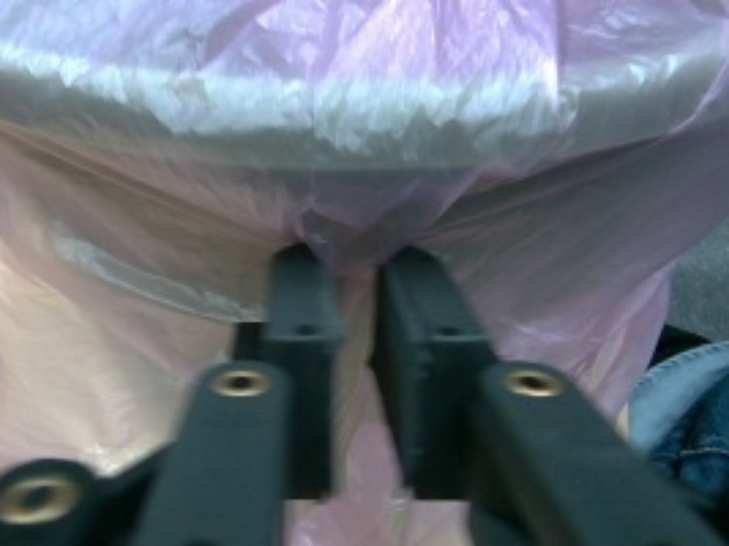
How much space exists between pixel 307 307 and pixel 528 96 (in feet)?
0.160

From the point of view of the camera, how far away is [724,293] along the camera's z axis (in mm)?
1288

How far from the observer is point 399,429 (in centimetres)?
8.9

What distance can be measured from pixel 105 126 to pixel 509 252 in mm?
87

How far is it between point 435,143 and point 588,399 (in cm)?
4.7

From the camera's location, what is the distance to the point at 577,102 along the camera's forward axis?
99 millimetres

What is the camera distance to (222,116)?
9.7 cm

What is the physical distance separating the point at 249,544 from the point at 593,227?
109 mm

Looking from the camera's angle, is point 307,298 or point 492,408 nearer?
point 492,408

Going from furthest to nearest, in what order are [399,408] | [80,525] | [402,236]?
[402,236]
[399,408]
[80,525]

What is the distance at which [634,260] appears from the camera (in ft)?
0.488

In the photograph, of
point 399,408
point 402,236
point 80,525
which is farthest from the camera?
point 402,236

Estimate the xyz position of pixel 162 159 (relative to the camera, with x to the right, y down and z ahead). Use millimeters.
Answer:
(-37, -21, 104)

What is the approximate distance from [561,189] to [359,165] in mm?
46

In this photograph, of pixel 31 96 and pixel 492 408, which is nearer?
pixel 492 408

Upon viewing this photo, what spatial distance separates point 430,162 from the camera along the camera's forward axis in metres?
0.100

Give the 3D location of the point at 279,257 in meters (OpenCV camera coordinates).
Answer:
(-0.016, -0.003, 0.111)

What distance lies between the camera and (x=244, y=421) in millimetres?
66

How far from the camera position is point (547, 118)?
0.325 ft

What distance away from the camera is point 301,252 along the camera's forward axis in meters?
0.115

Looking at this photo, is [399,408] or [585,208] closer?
[399,408]

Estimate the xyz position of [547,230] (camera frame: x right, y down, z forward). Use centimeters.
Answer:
(3.9, -0.9, 13.2)
